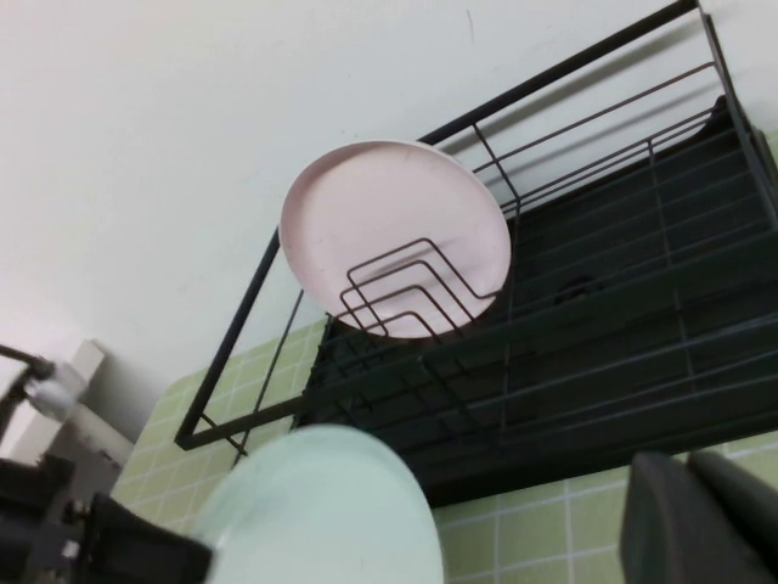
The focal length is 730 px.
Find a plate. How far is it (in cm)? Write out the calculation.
Location: (373, 197)
Edge pixels: (281, 239), (509, 239)
Size in the image = 509 − 281 = 228 px
Actual size ≈ 19.3 cm
Depth = focal length × actual size ÷ size in the image = 730 × 19.3 ÷ 228 = 61.8 cm
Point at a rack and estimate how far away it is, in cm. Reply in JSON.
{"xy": [625, 340], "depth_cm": 51.8}
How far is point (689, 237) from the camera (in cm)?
55.5
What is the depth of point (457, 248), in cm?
59.5
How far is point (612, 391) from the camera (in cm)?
48.8
